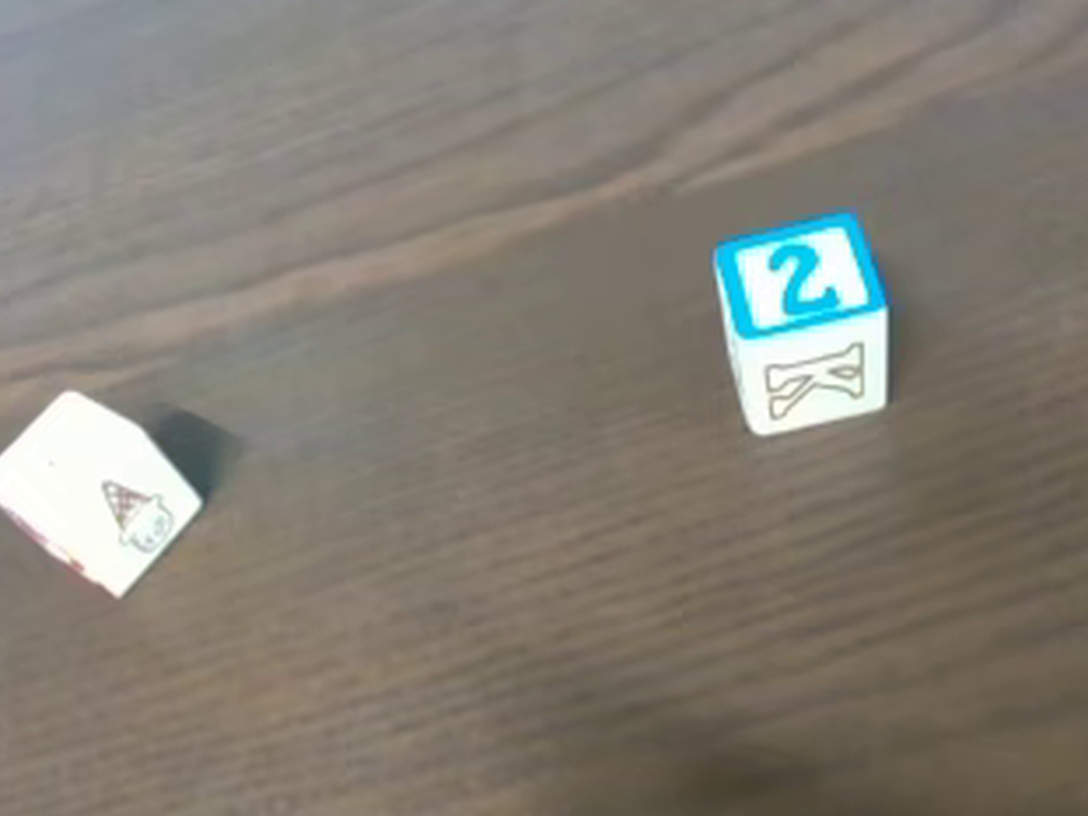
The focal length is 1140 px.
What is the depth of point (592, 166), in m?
0.305
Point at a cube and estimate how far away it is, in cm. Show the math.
Pixel: (799, 285)
Opposite edges: (783, 229), (828, 420)
Apparent span = √((828 - 783)² + (420 - 229)²) = 196 px
True span ≈ 4.0 cm
Distance from the camera = focal length × true span / apparent span = 1140 × 4.0 / 196 = 23.3 cm
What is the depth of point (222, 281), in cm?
31.5
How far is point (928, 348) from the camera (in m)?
0.246
